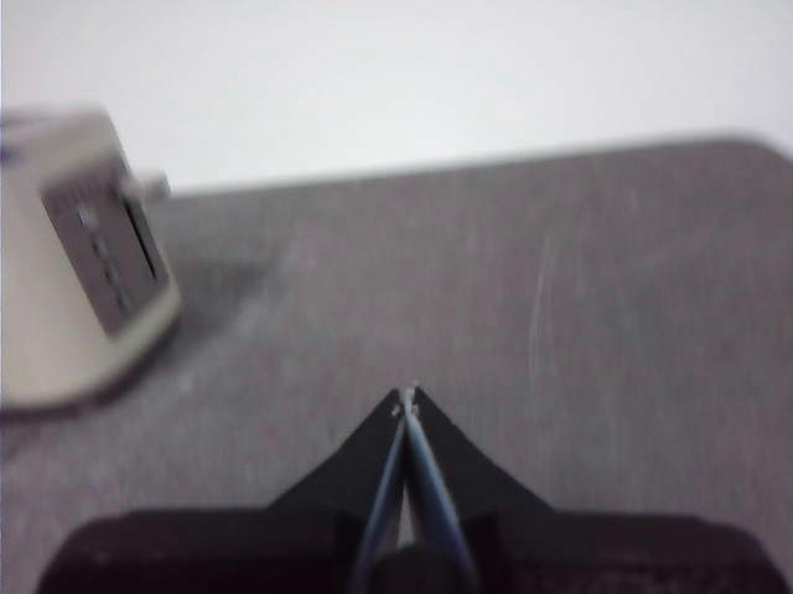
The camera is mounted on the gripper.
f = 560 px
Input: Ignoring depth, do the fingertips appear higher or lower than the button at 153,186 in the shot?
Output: In the shot, the fingertips appear lower than the button at 153,186.
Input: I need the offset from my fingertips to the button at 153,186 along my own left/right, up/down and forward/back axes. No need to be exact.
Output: Shift 0.17 m left, 0.01 m up and 0.27 m forward.
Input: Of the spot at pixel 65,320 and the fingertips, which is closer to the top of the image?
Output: The spot at pixel 65,320 is nearer the top of the image than the fingertips.
